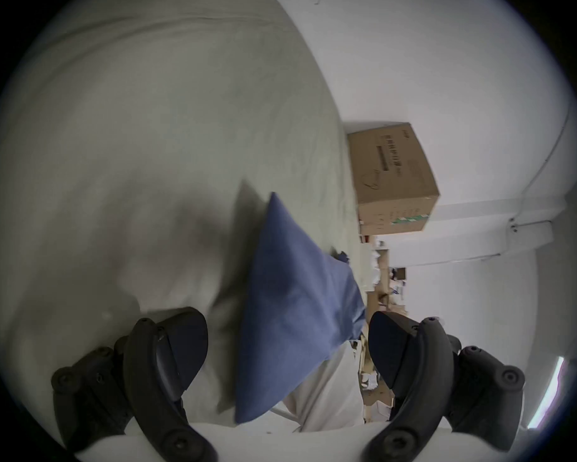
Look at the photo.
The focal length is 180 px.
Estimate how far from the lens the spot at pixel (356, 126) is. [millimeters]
1064 mm
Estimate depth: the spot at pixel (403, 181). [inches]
33.1 in
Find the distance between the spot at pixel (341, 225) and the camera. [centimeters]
44.0 cm
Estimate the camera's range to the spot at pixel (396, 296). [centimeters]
258.6 cm
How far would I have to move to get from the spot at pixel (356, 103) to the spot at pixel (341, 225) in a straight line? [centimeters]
95.3 cm
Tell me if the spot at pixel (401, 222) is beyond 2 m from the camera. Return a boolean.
false
